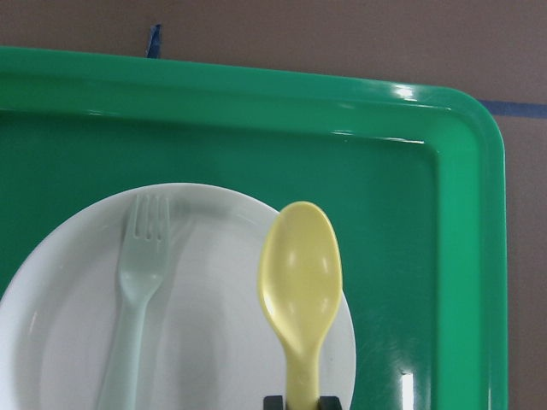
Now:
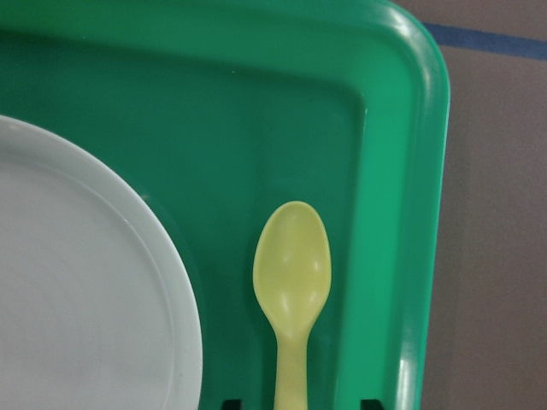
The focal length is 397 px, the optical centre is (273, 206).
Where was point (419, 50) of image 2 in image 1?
[483, 124]
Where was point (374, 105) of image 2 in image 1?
[447, 159]
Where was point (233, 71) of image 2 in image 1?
[346, 140]
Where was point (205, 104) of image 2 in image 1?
[328, 164]
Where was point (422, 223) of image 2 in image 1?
[493, 242]
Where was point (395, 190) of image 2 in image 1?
[471, 220]
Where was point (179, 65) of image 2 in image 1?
[309, 138]
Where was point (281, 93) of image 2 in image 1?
[380, 153]
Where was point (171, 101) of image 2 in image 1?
[305, 163]
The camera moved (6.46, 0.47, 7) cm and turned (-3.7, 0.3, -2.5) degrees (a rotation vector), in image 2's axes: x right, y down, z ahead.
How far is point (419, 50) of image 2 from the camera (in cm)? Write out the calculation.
Same point in image 1: (483, 124)
Lens distortion: small
Corrected for the turn = (483, 124) rotated by (3.7, -0.3, 2.5) degrees = (487, 107)
Parallax in x = 487 - 419 = 68 px
Pixels from centre = 487 - 273 = 214 px
Depth = (focal length × move right - pixels from centre × move ahead) / parallax = (397 × 6.46 - 214 × 7) / 68 = (2564.62 - 1498) / 68 = 1066.62 / 68 = 15.7 cm
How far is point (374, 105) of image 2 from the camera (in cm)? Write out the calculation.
Same point in image 1: (447, 159)
Lens distortion: small
Corrected for the turn = (447, 159) rotated by (3.7, -0.3, 2.5) degrees = (449, 141)
Parallax in x = 449 - 374 = 75 px
Pixels from centre = 449 - 273 = 176 px
Depth = (focal length × move right - pixels from centre × move ahead) / parallax = (397 × 6.46 - 176 × 7) / 75 = (2564.62 - 1232) / 75 = 1332.62 / 75 = 17.8 cm
